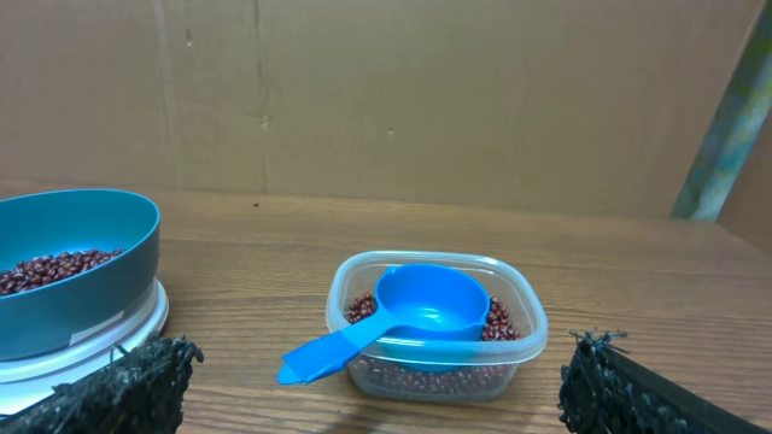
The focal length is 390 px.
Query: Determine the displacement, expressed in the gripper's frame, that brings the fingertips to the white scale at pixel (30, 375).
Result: Left by 0.236 m; down by 0.134 m; forward by 0.118 m.
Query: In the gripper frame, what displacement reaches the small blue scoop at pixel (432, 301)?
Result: Right by 0.041 m; down by 0.135 m; forward by 0.202 m.
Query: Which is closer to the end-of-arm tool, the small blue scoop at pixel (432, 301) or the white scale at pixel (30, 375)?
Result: The small blue scoop.
